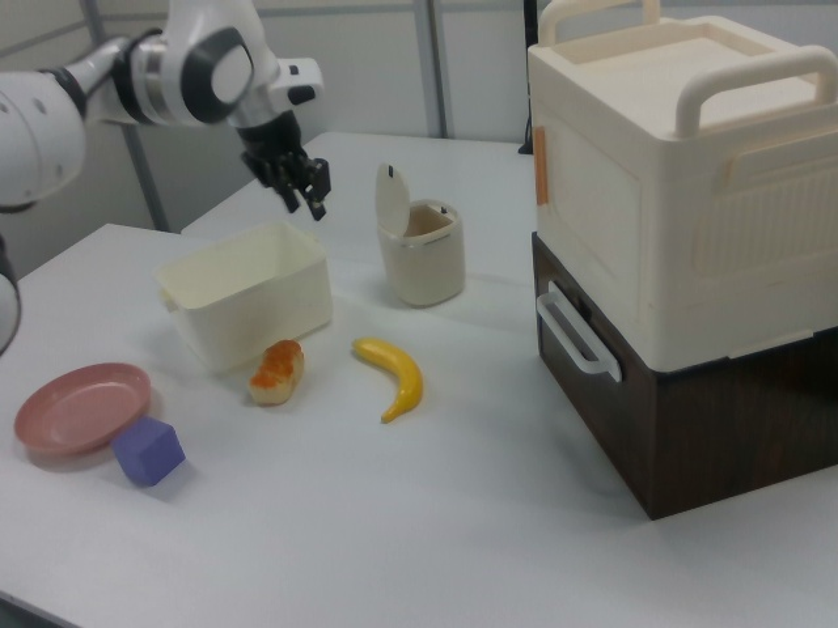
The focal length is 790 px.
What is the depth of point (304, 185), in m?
1.06
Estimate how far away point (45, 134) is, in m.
0.65
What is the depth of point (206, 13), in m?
0.84
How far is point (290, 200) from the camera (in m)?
1.12
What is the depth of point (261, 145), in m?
0.99
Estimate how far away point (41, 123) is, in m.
0.65
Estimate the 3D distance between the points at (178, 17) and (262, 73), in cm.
11.9
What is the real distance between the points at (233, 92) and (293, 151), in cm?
16.0
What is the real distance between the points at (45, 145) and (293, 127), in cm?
39.8
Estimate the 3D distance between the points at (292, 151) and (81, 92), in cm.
26.5
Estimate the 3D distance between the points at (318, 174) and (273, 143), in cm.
7.0
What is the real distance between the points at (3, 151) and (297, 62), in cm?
44.2
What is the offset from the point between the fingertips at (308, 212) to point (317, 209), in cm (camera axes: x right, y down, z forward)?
1.7, 0.1, -3.4
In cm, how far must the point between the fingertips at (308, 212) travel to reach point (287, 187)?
4.5
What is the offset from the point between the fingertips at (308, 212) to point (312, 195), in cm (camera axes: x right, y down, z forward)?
1.3, -1.6, -5.6
